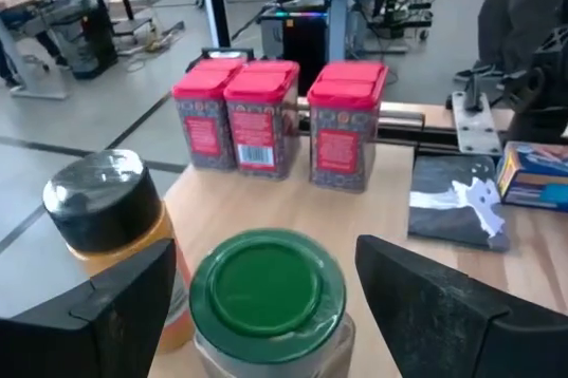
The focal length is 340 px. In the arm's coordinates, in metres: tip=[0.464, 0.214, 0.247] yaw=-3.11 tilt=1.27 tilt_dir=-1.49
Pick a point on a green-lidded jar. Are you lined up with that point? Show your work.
Green-lidded jar: pixel (264, 288)
Where the gripper would land if lowered vertically: (267, 250)
Offset right in the picture ≈ -0.002 m
Offset up in the picture ≈ -0.016 m
Picture right, in the arm's axes = (cos(yaw), sin(yaw)) = (cos(-3.11), sin(-3.11)) = (-1.000, -0.032)
Picture up, in the arm's axes = (-sin(yaw), cos(yaw)) = (0.032, -1.000)
Move = offset right × picture right + offset up × picture up = -0.002 × (-1.000, -0.032) + (-0.016) × (0.032, -1.000) = (0.001, 0.016) m
Goal = tip + move = (0.464, 0.214) + (0.001, 0.016) = (0.465, 0.230) m
Length of the move = √(0.001² + 0.016²) = 0.016 m
Lined up (within 0.02 m)? 0.016 < 0.02, so yes
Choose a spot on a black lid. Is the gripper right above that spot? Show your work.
Black lid: pixel (107, 226)
Where the gripper would land if lowered vertically: (267, 250)
Offset right in the picture ≈ -0.062 m
Offset up in the picture ≈ 0.024 m
Picture right, in the arm's axes = (cos(yaw), sin(yaw)) = (cos(-3.11), sin(-3.11)) = (-1.000, -0.032)
Picture up, in the arm's axes = (-sin(yaw), cos(yaw)) = (0.032, -1.000)
Move = offset right × picture right + offset up × picture up = -0.062 × (-1.000, -0.032) + 0.024 × (0.032, -1.000) = (0.063, -0.022) m
Goal = tip + move = (0.464, 0.214) + (0.063, -0.022) = (0.527, 0.192) m
Length of the move = √(0.063² + (-0.022)²) = 0.067 m
Lined up (within 0.02 m)? 0.067 ≥ 0.02, so no
